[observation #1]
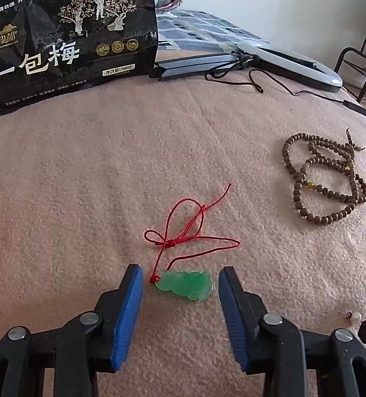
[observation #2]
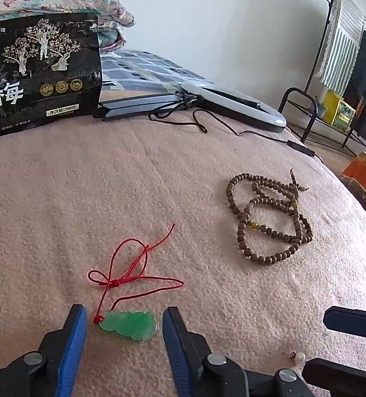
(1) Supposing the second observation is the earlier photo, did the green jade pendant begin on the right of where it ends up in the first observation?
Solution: no
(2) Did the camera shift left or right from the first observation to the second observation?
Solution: right
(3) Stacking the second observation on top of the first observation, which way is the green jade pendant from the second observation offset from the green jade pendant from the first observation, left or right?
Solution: left
